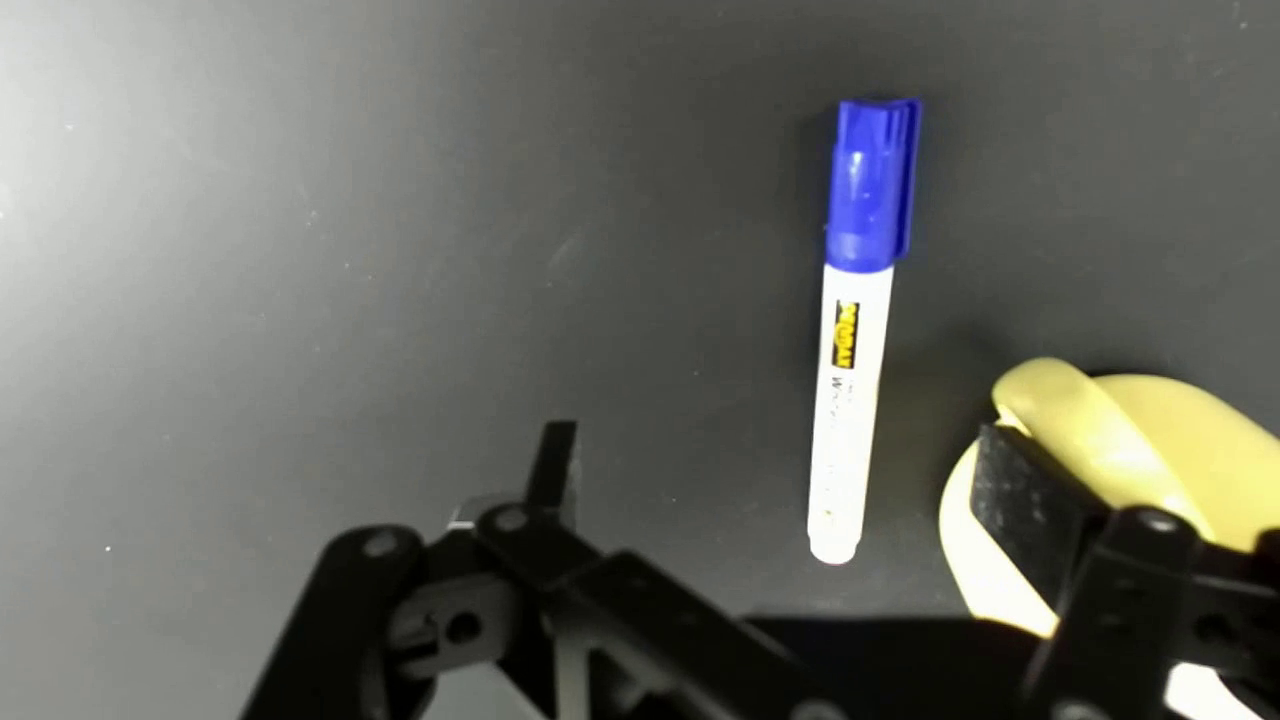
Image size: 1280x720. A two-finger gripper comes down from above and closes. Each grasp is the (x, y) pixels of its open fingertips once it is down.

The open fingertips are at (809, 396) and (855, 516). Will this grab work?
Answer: No

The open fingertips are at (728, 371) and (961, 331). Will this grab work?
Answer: Yes

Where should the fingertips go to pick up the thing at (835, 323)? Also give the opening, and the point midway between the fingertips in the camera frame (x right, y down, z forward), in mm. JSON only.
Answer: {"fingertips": [[770, 367], [909, 359]], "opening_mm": 37, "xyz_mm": [52, 0, 197]}

